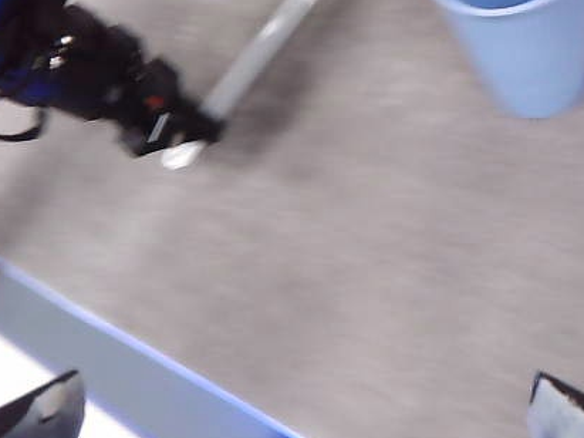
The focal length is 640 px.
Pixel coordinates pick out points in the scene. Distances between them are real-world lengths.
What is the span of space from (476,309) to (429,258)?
1.67 inches

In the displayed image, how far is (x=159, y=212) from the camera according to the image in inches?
19.09

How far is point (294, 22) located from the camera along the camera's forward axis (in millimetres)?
486

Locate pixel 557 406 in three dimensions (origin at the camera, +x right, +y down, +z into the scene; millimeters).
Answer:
(50, 35, 117)

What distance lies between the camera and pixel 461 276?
0.361m

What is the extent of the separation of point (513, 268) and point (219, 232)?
202 millimetres

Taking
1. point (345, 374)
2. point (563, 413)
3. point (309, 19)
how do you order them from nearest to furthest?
point (563, 413) → point (345, 374) → point (309, 19)

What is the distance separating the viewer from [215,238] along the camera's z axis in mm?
451

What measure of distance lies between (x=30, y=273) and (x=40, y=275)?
0.037 ft

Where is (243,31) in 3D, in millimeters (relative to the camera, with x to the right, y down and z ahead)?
(-38, -150, 529)

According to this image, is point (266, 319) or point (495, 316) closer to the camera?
point (495, 316)

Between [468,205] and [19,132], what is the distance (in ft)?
1.388

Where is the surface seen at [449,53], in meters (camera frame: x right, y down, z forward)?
(0.104, -0.109, 0.431)

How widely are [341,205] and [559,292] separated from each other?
5.72 inches

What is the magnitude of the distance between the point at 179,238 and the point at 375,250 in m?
0.152

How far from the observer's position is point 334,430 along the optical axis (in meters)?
0.355

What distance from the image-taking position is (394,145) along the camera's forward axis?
41.9cm

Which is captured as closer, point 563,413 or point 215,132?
point 563,413

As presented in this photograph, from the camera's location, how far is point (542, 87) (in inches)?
13.43

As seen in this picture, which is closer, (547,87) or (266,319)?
(547,87)

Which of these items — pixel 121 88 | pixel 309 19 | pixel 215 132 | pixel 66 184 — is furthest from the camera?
pixel 66 184

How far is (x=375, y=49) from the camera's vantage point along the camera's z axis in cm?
46.1

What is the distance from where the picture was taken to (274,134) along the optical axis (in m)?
0.468
